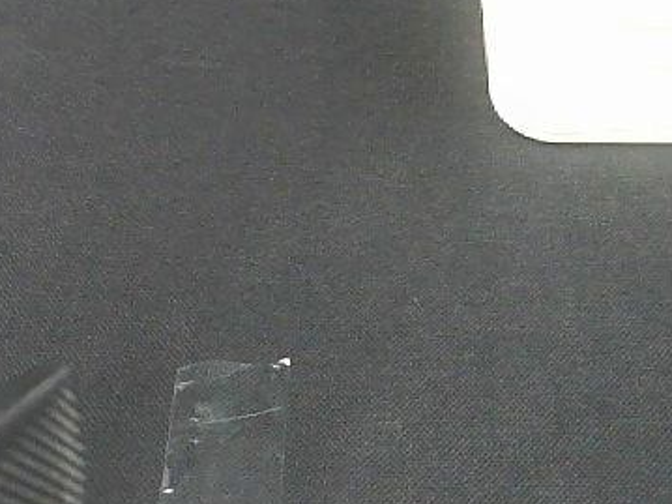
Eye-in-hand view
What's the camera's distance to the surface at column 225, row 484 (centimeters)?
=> 36.0cm
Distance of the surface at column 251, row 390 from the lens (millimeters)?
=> 382mm
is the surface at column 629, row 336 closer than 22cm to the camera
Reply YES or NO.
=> NO
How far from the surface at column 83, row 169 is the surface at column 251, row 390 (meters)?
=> 0.143m
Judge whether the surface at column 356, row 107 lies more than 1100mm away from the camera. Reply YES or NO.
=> NO
